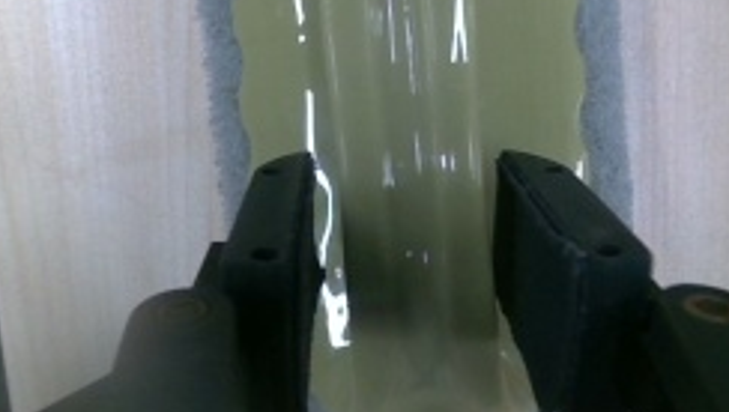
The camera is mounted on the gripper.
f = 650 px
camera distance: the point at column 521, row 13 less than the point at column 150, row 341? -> No.
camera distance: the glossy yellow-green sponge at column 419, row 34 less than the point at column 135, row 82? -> Yes.
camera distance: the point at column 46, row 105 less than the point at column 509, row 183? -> No.
